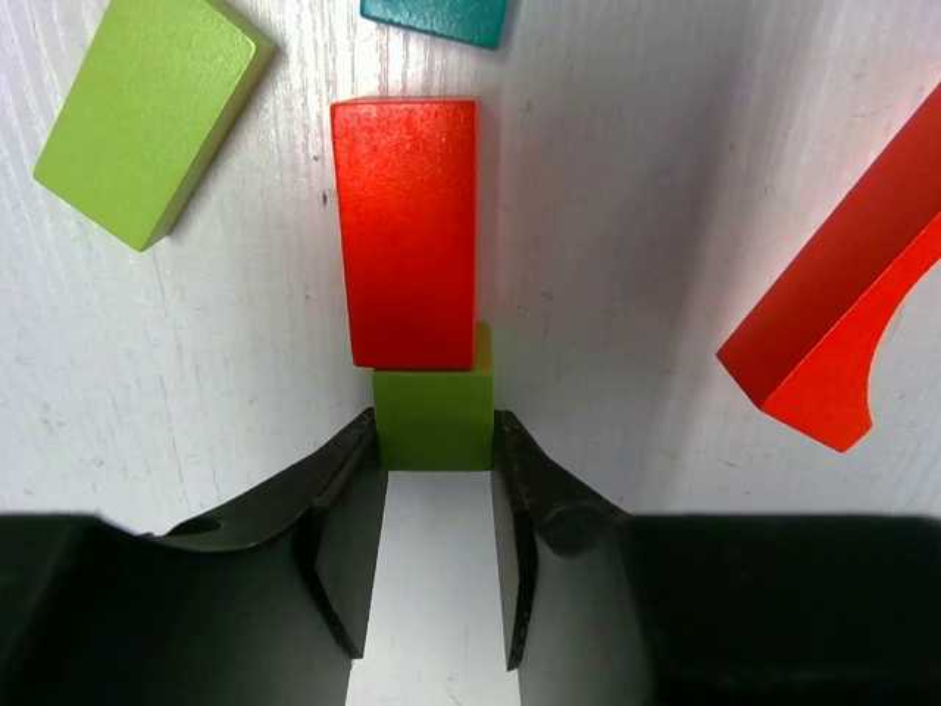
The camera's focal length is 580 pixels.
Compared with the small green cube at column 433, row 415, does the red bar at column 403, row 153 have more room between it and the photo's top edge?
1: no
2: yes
1
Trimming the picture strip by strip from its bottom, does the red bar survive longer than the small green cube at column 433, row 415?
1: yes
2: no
1
